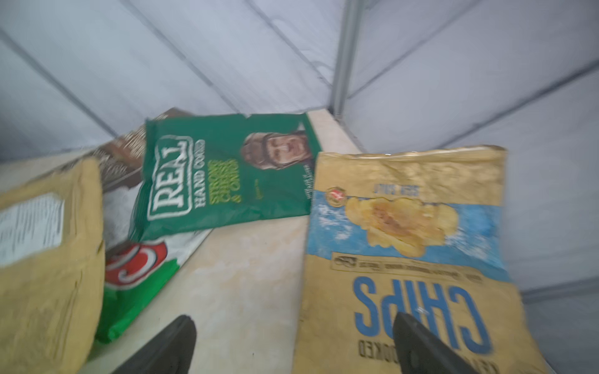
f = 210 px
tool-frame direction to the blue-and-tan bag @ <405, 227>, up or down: Down
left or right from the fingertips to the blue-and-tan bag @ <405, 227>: Right
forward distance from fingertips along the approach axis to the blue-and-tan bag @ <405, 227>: 143 mm
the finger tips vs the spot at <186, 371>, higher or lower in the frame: Higher
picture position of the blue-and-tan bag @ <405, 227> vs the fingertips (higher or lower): Higher
